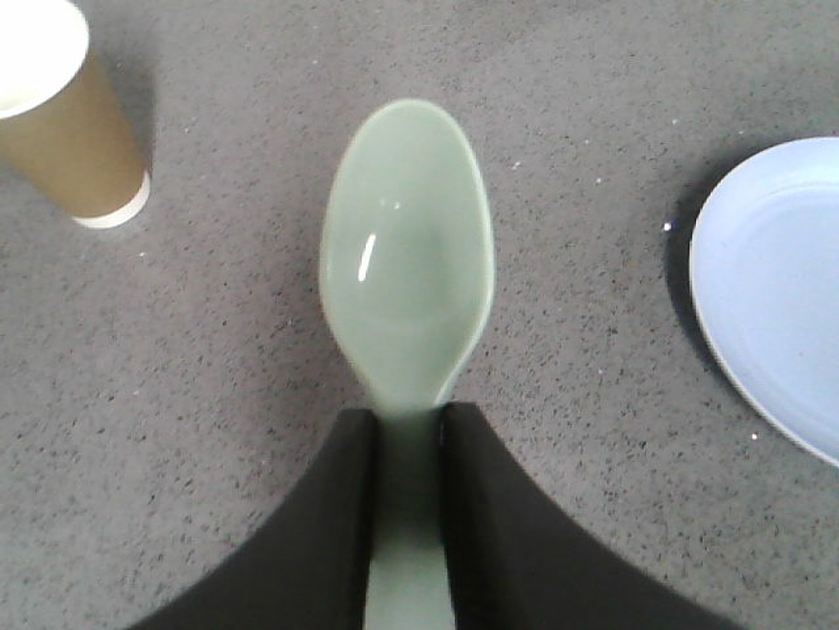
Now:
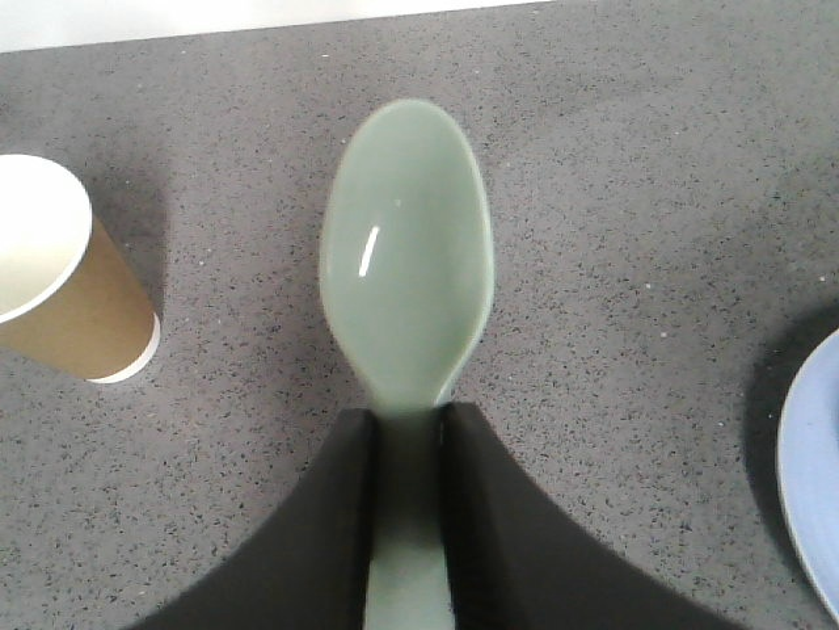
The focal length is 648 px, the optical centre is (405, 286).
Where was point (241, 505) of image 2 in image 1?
[223, 322]
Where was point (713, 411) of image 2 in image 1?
[640, 241]
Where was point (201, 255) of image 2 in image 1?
[186, 123]
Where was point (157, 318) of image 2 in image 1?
[147, 175]
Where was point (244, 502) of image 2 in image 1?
[225, 319]
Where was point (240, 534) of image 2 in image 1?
[222, 344]
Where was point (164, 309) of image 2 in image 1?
[152, 168]
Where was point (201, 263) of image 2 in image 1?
[186, 129]
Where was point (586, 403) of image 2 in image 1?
[529, 237]
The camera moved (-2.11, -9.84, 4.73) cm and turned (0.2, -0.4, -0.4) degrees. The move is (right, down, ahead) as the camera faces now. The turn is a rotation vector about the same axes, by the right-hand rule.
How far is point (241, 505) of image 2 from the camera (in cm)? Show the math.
Match in image 1: (223, 322)
Lens distortion: small
With the camera's turn undone = (223, 322) rotated by (-0.2, 0.4, 0.4) degrees = (228, 323)
Disparity in y = 323 - 505 = -182 px
Pixels from centre = 323 - 286 = 37 px
Depth = (focal length * move down - pixels from centre * move ahead) / disparity = (648 * (-9.84) - 37 * 4.73) / (-182) = (-6376.32 - 175.01) / (-182) = -6551.33 / (-182) = 36.0 cm
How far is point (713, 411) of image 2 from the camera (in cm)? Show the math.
Match in image 1: (640, 241)
Lens distortion: small
With the camera's turn undone = (640, 241) rotated by (-0.2, 0.4, 0.4) degrees = (645, 245)
Disparity in y = 245 - 411 = -166 px
Pixels from centre = 245 - 286 = -41 px
Depth = (focal length * move down - pixels from centre * move ahead) / disparity = (648 * (-9.84) - (-41) * 4.73) / (-166) = (-6376.32 - (-193.93)) / (-166) = -6182.39 / (-166) = 37.2 cm
